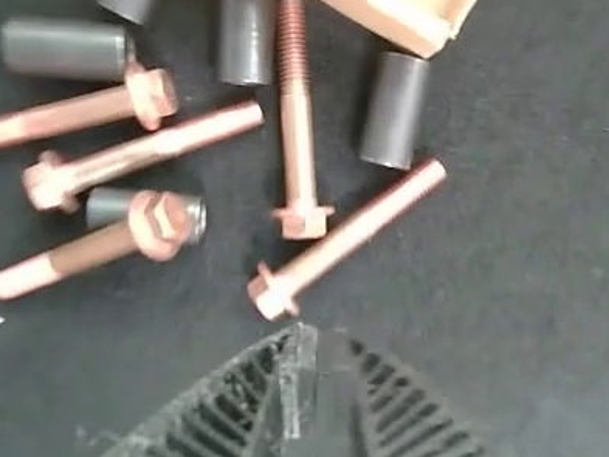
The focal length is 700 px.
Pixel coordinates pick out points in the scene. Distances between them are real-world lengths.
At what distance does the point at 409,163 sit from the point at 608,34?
0.08m

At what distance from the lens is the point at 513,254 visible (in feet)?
0.81

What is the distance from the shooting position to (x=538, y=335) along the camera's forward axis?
250mm

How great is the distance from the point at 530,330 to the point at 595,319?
0.02 meters

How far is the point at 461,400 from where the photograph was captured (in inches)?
9.98

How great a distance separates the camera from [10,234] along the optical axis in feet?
0.80

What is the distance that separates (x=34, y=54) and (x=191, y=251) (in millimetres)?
79

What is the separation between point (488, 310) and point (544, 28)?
9.9 centimetres

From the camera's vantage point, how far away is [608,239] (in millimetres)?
245

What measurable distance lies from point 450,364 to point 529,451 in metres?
0.04

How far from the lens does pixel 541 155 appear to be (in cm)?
24.1

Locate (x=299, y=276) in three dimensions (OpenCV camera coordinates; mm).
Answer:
(-2, 16, 234)

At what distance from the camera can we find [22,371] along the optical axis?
250 mm

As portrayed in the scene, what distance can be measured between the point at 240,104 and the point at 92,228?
0.06 m

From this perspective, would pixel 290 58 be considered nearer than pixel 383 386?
No

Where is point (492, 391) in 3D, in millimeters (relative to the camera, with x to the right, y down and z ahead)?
(68, 59, 253)

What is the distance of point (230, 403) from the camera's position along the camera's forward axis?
0.11 meters

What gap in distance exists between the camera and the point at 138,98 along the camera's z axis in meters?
0.22

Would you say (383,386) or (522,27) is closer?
(383,386)

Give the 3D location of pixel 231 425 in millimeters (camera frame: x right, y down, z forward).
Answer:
(-11, 29, 103)

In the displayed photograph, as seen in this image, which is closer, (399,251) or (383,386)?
(383,386)
